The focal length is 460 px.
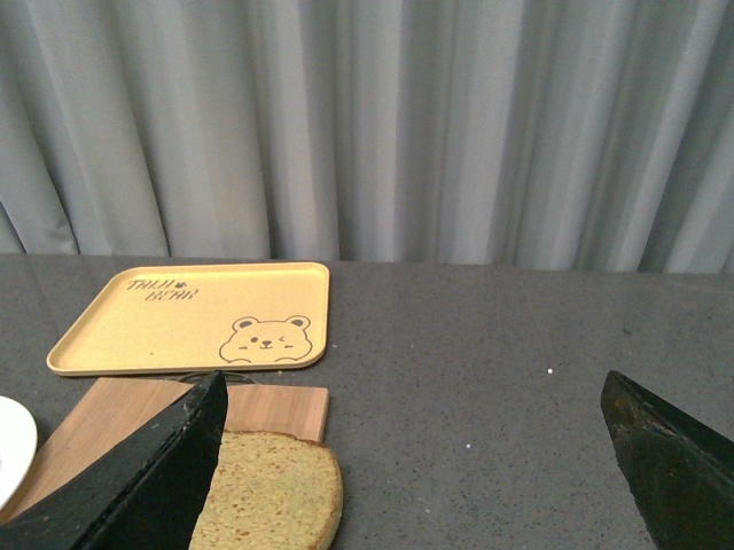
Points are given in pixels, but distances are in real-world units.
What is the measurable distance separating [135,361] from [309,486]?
0.288m

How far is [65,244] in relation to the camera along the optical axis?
2.420ft

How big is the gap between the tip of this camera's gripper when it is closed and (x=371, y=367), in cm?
41.5

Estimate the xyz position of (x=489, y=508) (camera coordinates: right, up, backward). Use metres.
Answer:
(0.097, -0.182, -0.362)

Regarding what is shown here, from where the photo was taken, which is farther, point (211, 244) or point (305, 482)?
point (211, 244)

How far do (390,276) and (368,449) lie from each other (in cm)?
32.6

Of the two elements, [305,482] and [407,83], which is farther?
[407,83]

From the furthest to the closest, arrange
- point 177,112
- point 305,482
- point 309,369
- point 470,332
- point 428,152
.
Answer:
point 428,152
point 177,112
point 470,332
point 309,369
point 305,482

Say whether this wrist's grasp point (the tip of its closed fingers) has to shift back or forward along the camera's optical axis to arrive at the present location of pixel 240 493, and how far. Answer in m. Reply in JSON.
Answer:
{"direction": "forward", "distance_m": 0.241}

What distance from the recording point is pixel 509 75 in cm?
57.9

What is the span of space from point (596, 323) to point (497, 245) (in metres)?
0.197

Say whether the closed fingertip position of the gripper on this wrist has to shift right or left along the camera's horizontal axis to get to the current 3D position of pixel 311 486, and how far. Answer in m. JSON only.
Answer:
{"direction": "left", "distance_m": 0.050}

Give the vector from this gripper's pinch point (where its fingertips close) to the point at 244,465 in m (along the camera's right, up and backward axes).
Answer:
(-0.106, -0.125, -0.262)

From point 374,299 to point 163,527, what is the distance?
0.562 m

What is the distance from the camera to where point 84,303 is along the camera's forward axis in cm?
62.5

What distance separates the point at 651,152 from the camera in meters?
0.613

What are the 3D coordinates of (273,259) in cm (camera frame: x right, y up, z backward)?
(-14.8, 3.3, -72.2)

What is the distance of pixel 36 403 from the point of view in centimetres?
45.9

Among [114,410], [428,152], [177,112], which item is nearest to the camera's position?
[114,410]

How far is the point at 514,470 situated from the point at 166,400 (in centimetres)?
33.1

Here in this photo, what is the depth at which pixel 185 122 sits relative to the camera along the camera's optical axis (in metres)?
0.619

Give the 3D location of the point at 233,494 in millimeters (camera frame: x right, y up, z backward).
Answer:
(-101, -161, -340)

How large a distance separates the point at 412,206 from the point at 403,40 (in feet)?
0.763

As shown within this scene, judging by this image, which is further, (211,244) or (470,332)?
(211,244)

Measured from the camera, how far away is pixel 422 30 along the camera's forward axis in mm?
582

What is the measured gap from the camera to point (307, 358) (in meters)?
0.510

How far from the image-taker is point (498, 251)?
2.388 ft
